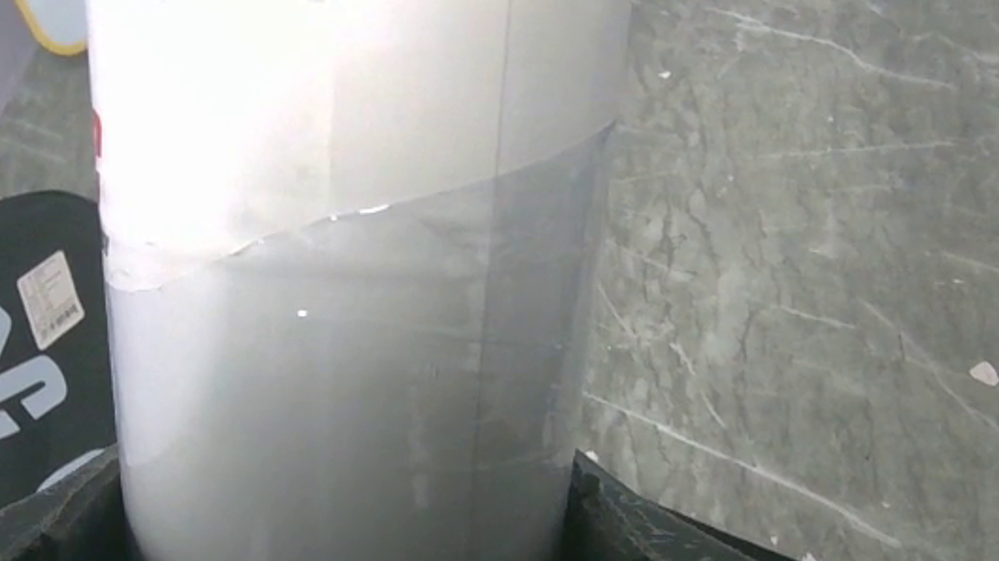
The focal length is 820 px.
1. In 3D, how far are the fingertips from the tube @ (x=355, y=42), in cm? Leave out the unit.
8.6
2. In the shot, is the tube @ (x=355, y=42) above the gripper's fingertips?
yes
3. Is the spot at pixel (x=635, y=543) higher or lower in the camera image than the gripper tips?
lower
